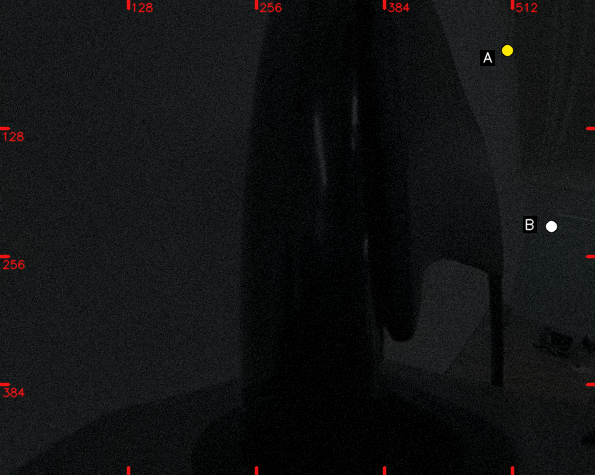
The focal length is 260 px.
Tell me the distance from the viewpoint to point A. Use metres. Approximately 1.09 metres.
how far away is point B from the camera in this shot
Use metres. Looks like 3.16 metres.
